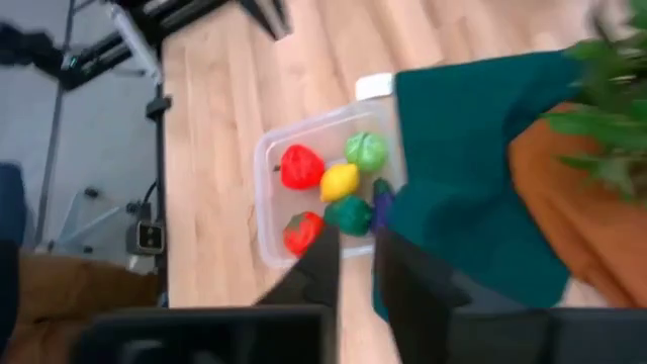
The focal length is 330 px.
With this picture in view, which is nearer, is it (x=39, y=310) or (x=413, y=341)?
(x=413, y=341)

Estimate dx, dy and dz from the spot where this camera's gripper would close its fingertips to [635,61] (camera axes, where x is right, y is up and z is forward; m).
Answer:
(0.224, 0.111, 0.135)

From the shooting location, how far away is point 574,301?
30.5 cm

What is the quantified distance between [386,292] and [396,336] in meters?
0.012

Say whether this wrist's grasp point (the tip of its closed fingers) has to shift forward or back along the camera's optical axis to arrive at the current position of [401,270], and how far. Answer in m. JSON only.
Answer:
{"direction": "back", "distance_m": 0.028}

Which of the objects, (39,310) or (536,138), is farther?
(39,310)

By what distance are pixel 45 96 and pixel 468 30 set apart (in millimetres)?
2891

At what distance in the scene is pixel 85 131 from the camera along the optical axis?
2012 mm

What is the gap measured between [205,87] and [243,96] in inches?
3.53

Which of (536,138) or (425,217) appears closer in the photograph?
(425,217)

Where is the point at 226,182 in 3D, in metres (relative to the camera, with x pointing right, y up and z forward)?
(-0.142, 0.005, 0.500)

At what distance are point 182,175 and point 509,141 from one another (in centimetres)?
47.0

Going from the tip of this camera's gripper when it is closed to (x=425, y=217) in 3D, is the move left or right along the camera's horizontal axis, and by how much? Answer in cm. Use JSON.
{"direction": "right", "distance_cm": 8.2}

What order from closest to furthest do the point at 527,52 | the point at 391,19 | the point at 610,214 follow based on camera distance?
the point at 610,214
the point at 527,52
the point at 391,19

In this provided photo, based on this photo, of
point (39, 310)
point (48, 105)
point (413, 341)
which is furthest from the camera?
point (48, 105)

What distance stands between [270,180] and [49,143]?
2442 millimetres

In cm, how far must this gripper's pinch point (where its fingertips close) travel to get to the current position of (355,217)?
25.7

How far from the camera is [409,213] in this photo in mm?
285

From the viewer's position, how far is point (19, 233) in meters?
1.221

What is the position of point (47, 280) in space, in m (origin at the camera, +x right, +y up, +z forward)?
(-0.561, -0.194, 0.669)

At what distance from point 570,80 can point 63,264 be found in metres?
0.960

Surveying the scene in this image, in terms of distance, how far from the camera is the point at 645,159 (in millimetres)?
256

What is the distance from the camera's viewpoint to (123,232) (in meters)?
1.636

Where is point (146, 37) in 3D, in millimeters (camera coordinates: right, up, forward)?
(-344, 292, 645)

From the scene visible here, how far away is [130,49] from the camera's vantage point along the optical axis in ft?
2.218

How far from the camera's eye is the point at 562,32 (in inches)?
14.93

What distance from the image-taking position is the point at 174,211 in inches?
20.62
